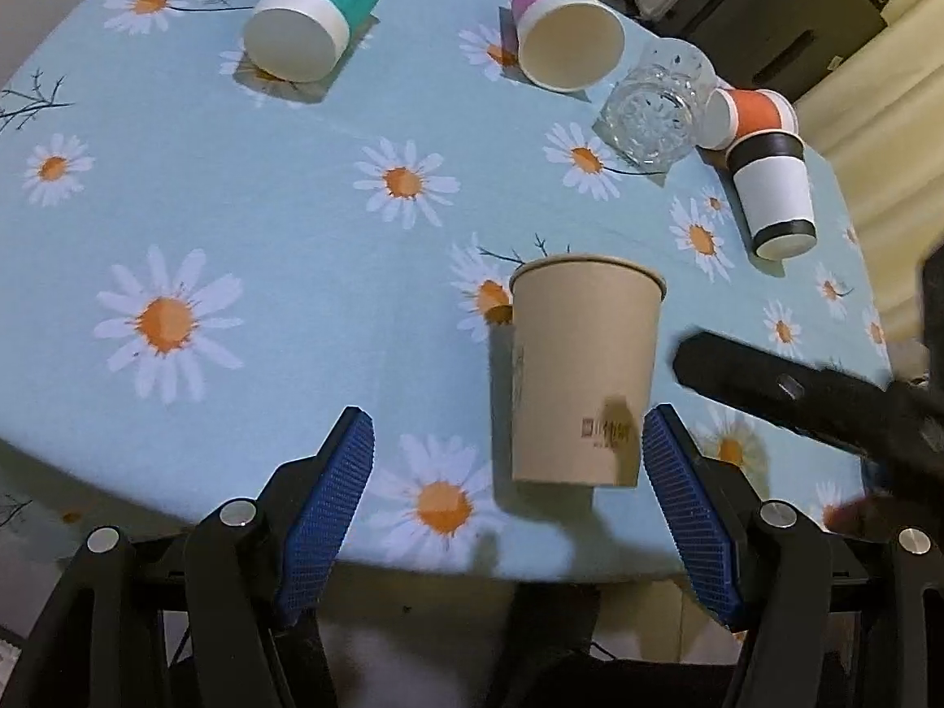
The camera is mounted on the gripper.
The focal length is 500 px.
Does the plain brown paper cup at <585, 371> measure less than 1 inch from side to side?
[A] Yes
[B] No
[B] No
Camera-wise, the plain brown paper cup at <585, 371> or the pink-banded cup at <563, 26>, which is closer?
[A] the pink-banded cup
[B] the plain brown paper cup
[B] the plain brown paper cup
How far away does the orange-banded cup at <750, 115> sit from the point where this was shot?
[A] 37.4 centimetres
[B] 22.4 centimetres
[A] 37.4 centimetres
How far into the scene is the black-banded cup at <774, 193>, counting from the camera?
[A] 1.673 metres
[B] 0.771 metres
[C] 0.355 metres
[C] 0.355 metres
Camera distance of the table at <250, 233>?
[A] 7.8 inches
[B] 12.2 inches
[A] 7.8 inches
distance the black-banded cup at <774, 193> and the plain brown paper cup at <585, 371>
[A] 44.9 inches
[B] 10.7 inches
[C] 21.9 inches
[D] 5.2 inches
[B] 10.7 inches
